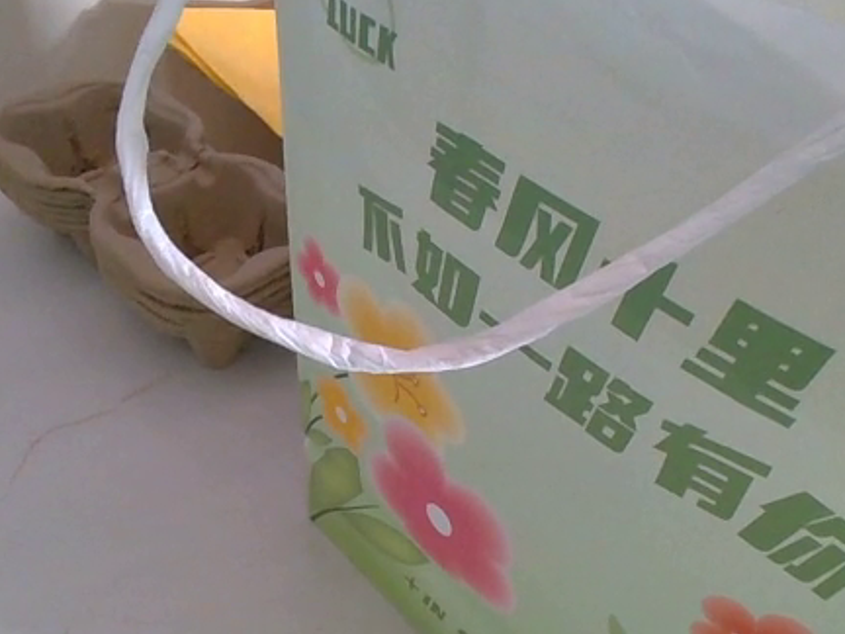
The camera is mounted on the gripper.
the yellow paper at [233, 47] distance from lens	51.3 centimetres
